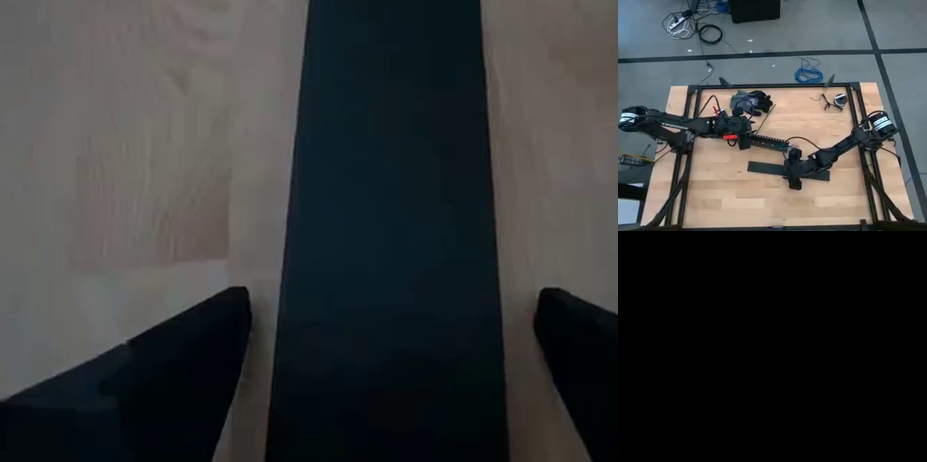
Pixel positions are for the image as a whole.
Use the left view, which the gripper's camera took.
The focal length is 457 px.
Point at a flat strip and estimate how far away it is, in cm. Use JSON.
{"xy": [388, 188], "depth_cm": 10.6}
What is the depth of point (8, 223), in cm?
10.7
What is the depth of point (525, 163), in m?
0.112
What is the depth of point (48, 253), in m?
0.105
